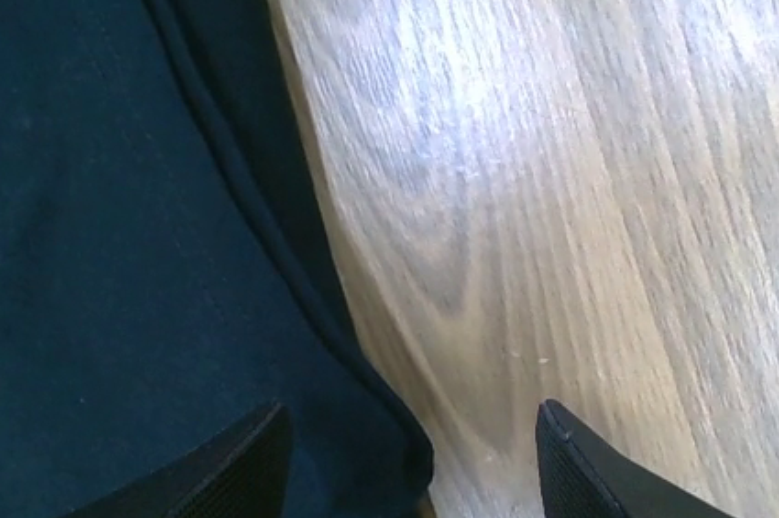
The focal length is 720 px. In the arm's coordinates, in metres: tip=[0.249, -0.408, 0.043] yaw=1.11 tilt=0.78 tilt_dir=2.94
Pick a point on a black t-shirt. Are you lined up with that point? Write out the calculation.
Black t-shirt: at (33, 211)
Where the gripper would land if lowered straight down: (445, 377)
Error right in the picture ≈ -0.108 m
Error up in the picture ≈ 0.042 m
Picture right, in the arm's axes = (cos(yaw), sin(yaw)) = (cos(1.11), sin(1.11)) = (0.445, 0.896)
Picture up, in the arm's axes = (-sin(yaw), cos(yaw)) = (-0.896, 0.445)
Move = error right × picture right + error up × picture up = -0.108 × (0.445, 0.896) + 0.042 × (-0.896, 0.445) = (-0.086, -0.078) m
New position = tip + move = (0.249, -0.408) + (-0.086, -0.078) = (0.163, -0.486) m
Distance to move = √((-0.086)² + (-0.078)²) = 0.116 m
Lined up (within 0.02 m)? 0.116 ≥ 0.02, so no
